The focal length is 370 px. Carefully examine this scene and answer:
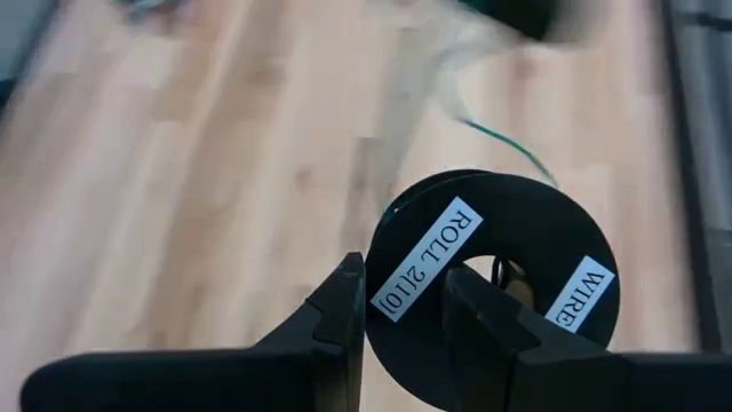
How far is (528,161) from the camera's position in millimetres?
407

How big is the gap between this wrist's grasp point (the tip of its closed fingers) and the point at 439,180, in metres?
0.03

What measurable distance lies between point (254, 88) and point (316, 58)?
7.9 centimetres

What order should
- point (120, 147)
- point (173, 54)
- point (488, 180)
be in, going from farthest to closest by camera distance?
point (173, 54)
point (120, 147)
point (488, 180)

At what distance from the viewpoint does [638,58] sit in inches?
18.10

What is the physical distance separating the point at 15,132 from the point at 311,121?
303mm

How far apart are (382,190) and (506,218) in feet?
0.93

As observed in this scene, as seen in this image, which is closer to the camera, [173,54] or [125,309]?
[125,309]

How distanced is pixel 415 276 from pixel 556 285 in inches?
1.59

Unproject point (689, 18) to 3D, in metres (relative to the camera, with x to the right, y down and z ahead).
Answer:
(0.404, -0.238, 0.464)

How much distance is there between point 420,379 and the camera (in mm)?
106

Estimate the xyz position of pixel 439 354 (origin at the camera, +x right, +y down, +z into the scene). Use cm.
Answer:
(2.0, 4.1, 10.5)

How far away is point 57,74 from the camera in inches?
15.75

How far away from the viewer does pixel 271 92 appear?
412mm

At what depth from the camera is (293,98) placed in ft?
1.35

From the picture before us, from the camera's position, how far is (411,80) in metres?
0.43

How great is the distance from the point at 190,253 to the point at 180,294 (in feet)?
0.13

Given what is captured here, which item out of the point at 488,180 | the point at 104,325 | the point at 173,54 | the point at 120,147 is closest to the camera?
the point at 488,180

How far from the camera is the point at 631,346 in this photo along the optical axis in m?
0.36

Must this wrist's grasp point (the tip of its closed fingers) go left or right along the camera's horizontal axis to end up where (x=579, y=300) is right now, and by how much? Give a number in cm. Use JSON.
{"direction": "right", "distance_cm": 5.0}

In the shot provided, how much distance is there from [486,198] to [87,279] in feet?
1.26

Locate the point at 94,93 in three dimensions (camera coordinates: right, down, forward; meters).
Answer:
(-0.297, -0.124, 0.397)

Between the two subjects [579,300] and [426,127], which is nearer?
[579,300]

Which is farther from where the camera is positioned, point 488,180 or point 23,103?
point 23,103

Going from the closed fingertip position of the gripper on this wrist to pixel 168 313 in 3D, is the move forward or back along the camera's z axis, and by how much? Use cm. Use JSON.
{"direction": "forward", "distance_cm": 22.8}

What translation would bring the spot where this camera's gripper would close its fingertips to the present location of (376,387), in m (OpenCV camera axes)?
(-0.003, 0.142, 0.221)

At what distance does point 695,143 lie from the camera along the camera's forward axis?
409 mm
